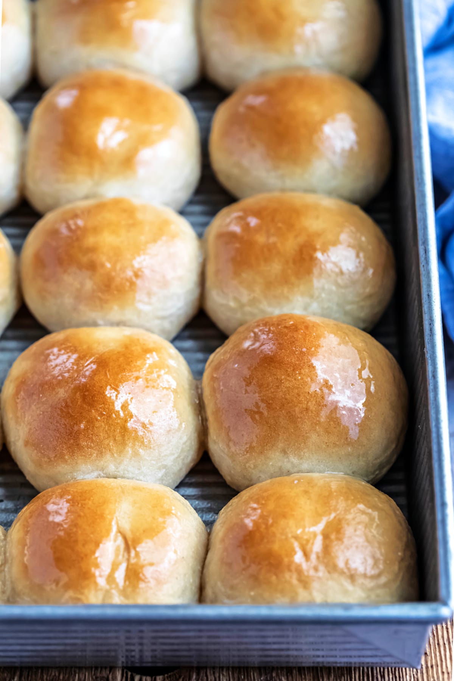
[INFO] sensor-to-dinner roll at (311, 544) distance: 37.0 cm
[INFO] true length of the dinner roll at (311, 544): 6.8 cm
